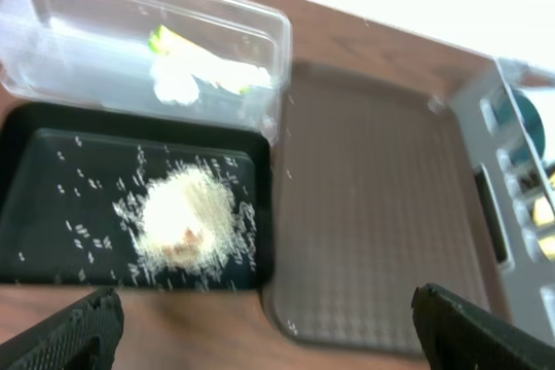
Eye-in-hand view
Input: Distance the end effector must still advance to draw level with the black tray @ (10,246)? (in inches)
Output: 6.9 inches.
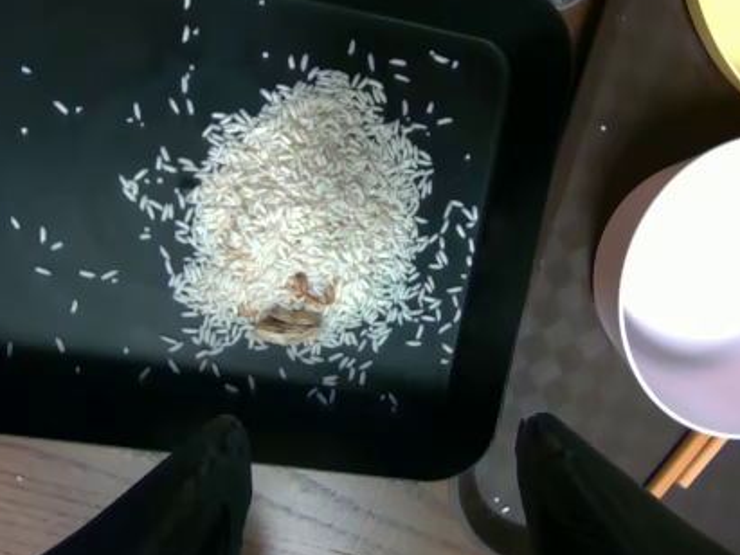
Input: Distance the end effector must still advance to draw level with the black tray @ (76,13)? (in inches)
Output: 6.5 inches.
